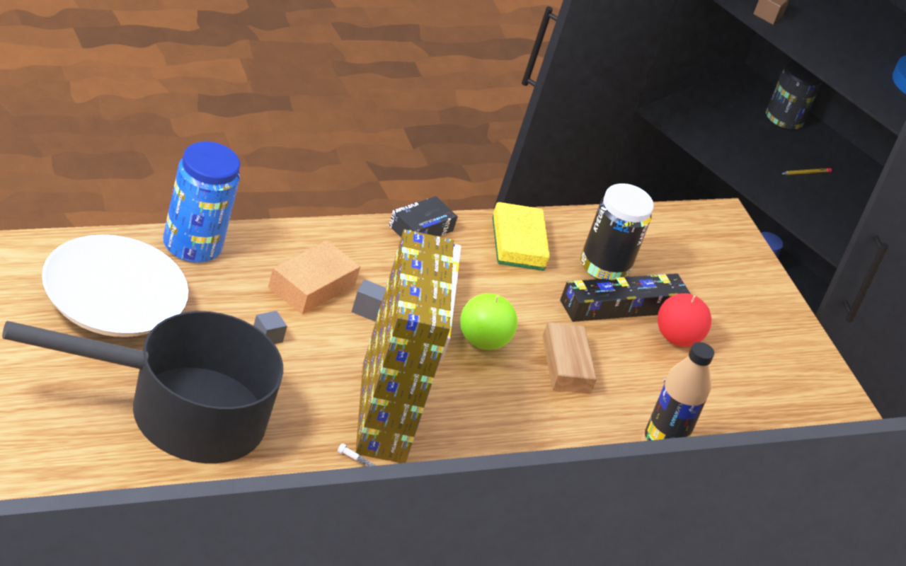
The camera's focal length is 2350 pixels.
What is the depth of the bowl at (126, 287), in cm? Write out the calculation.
True size ≈ 18.2 cm
Edge pixels: (43, 275), (187, 296)
Size in pixels = √((187 − 43)² + (296 − 275)²) = 146 px
Distance = focal length × true size / size in pixels = 2350 × 18.2 / 146 = 292.9 cm
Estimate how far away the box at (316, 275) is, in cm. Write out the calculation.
True size ≈ 11.1 cm
Edge pixels: (278, 296), (349, 257)
Size in pixels = √((349 − 278)² + (296 − 257)²) = 81 px
Distance = focal length × true size / size in pixels = 2350 × 11.1 / 81 = 322.0 cm
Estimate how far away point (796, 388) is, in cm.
320.3
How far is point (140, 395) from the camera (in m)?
2.814
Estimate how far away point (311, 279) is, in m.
3.066
